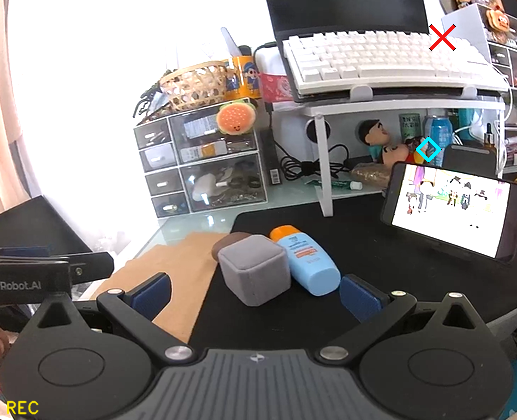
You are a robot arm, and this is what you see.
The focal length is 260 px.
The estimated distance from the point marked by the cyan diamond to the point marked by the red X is 0.216 meters.
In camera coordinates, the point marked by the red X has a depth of 0.292 meters.
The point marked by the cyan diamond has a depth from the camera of 0.411 meters.
